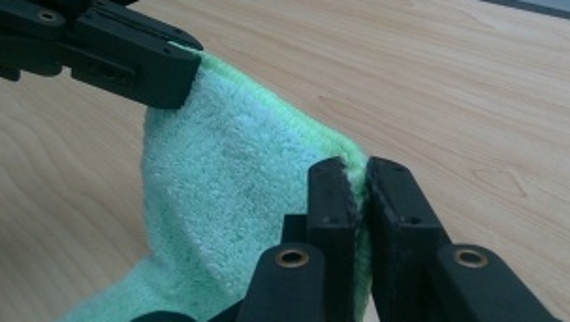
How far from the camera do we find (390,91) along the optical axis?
0.981 feet

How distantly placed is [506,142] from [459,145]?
0.029m

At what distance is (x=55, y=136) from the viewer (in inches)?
12.70

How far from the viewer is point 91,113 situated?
1.111ft

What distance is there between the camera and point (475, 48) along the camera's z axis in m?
0.324

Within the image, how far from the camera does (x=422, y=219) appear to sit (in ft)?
0.232

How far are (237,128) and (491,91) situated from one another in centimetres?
22.2

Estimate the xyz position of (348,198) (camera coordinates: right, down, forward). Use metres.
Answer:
(0.013, 0.008, 0.081)

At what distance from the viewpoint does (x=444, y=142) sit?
25.0cm

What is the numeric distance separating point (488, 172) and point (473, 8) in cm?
22.2

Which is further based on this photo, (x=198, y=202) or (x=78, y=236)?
(x=78, y=236)

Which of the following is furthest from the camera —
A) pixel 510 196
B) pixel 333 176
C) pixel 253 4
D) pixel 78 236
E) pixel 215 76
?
pixel 253 4

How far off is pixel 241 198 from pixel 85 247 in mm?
147

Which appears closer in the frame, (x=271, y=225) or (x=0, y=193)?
(x=271, y=225)

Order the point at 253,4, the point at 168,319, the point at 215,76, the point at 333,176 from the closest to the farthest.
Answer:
the point at 168,319 < the point at 333,176 < the point at 215,76 < the point at 253,4

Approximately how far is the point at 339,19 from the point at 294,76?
0.105m

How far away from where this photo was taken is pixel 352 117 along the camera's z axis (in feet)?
0.926

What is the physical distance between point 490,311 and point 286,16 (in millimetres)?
404

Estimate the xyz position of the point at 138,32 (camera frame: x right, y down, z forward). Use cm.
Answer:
(-5.1, -4.5, 14.8)

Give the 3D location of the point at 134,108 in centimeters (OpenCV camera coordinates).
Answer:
(-11.8, -4.1, 33.5)

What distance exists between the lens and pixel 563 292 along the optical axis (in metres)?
0.169

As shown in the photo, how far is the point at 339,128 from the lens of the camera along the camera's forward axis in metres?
0.276

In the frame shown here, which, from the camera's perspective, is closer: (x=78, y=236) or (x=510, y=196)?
(x=510, y=196)
